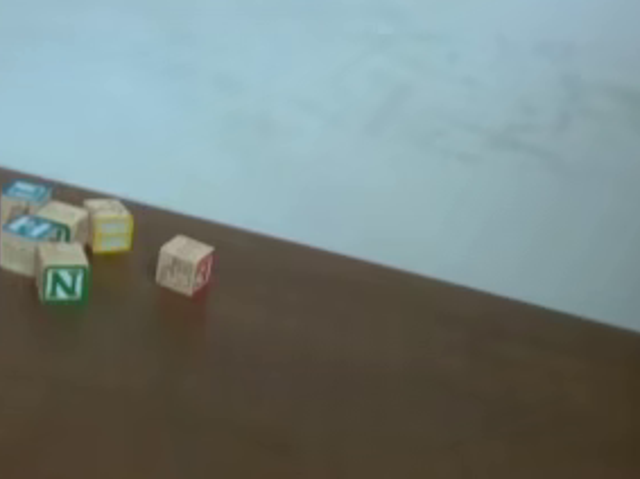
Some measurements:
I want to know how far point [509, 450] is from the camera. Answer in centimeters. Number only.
46.1
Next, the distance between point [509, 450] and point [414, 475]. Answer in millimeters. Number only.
77
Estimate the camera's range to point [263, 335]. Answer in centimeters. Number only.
51.3
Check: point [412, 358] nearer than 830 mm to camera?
yes
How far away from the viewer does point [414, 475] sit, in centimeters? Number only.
41.9
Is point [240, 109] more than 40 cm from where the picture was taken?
yes
